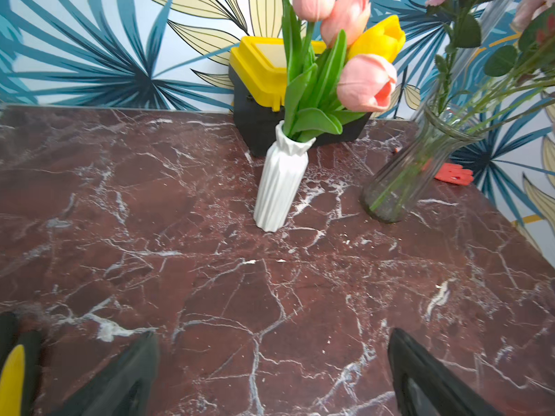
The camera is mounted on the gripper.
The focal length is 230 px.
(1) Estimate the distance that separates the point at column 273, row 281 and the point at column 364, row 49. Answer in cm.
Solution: 30.5 cm
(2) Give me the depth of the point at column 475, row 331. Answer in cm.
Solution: 40.8 cm
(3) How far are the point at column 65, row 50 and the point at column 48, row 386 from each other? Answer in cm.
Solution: 54.8 cm
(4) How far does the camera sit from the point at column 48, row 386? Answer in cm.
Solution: 24.6 cm
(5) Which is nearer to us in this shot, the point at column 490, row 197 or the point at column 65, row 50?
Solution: the point at column 65, row 50
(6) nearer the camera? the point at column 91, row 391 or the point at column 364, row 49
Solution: the point at column 91, row 391
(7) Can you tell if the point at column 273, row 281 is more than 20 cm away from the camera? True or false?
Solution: true
